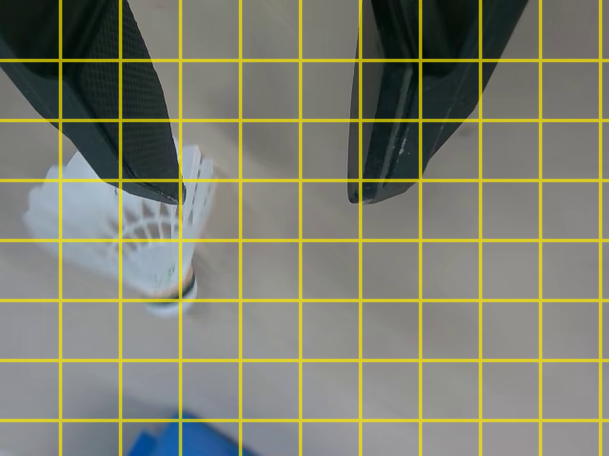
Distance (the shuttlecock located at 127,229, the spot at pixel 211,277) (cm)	5.1
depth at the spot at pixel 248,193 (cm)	17.4
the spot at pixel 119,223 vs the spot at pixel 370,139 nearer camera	spot at pixel 370,139
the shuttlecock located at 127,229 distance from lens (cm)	18.9
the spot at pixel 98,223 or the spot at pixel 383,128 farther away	spot at pixel 98,223
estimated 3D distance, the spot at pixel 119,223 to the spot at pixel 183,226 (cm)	3.4
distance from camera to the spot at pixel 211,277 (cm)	21.0
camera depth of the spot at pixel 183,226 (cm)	18.5
